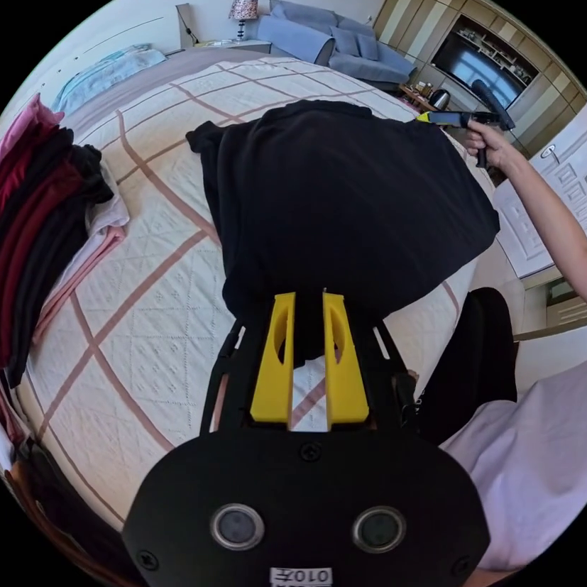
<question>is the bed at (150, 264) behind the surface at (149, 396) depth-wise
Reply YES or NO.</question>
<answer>YES.</answer>
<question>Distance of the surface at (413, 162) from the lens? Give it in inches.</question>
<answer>Estimated at 11.3 in.</answer>
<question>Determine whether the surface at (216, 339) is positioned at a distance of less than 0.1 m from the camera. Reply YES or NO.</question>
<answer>NO.</answer>
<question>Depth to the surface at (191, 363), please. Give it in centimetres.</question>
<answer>About 16.3 cm.</answer>
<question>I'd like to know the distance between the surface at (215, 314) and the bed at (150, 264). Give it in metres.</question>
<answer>The distance is about 0.098 m.</answer>
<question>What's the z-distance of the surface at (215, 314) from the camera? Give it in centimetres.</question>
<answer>The surface at (215, 314) sits about 18.0 cm away.</answer>
